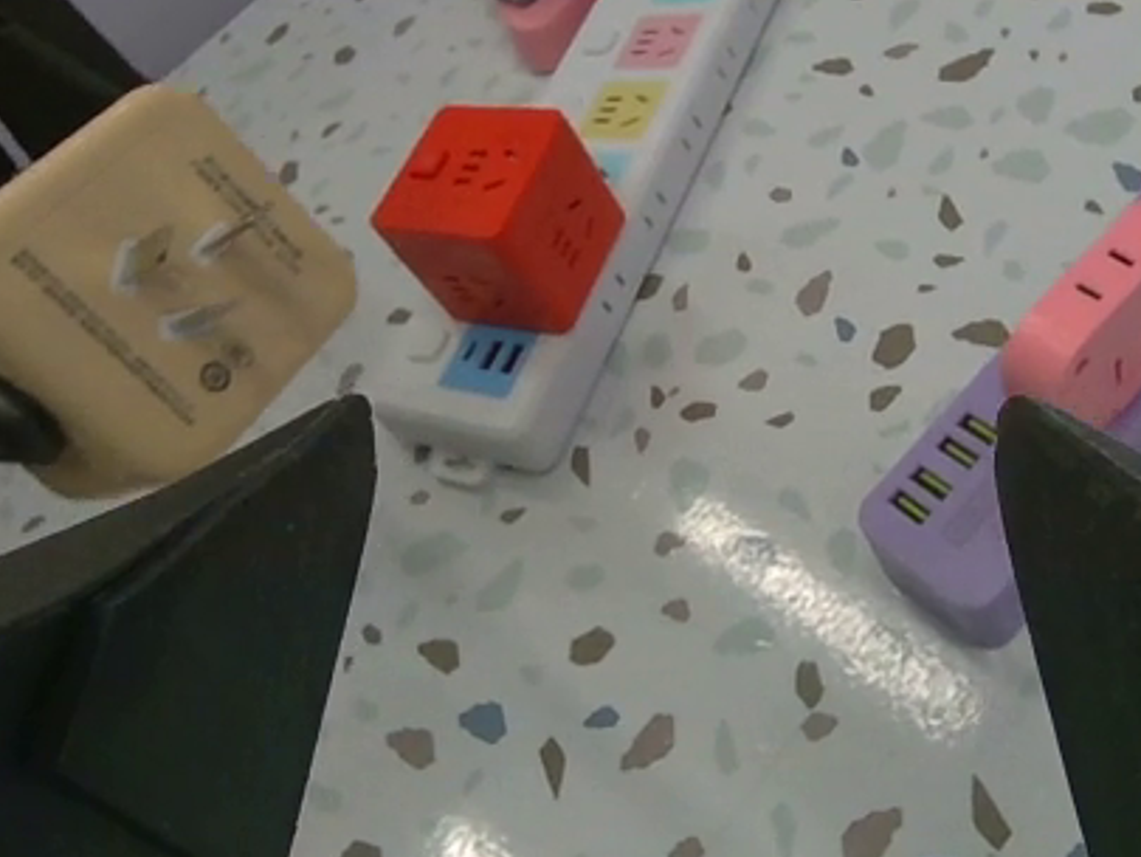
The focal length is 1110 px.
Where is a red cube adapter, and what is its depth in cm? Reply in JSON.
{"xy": [497, 218], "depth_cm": 36.9}
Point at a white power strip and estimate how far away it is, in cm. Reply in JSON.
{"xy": [629, 88], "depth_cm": 48.1}
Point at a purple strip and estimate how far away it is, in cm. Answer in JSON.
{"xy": [973, 545], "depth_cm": 30.6}
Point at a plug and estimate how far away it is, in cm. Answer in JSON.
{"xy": [122, 291], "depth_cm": 18.5}
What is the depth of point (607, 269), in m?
0.42
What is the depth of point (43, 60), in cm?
22.5
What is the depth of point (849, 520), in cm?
35.8
